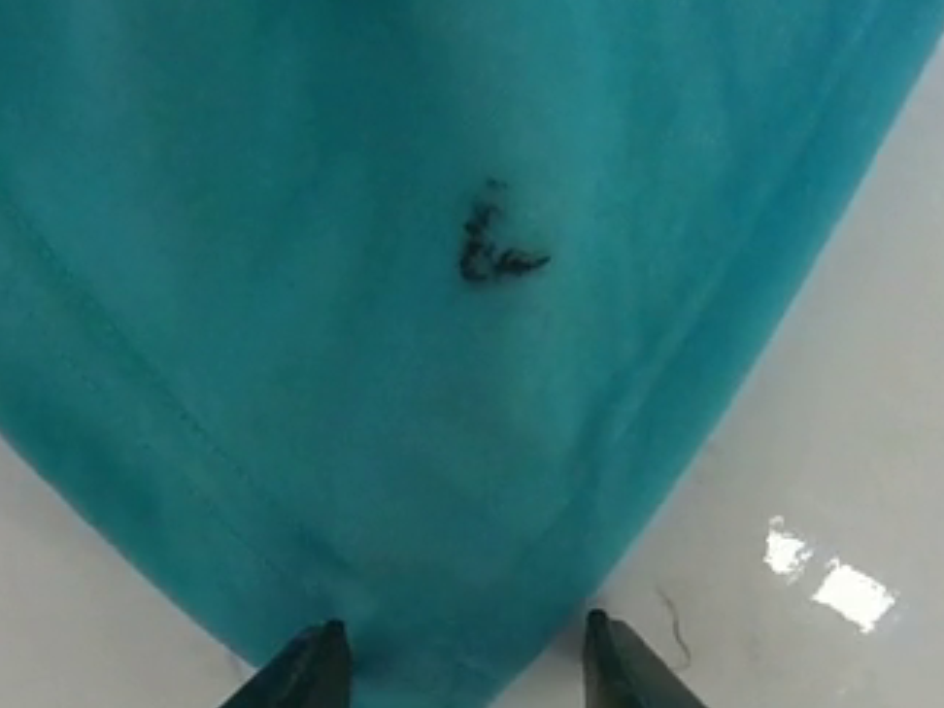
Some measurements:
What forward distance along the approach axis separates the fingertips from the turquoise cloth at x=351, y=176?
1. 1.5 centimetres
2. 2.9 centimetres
2.

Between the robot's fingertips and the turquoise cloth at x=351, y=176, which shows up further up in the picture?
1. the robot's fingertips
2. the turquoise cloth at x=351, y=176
2.

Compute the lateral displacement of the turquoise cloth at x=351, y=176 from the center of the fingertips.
left by 1.2 centimetres

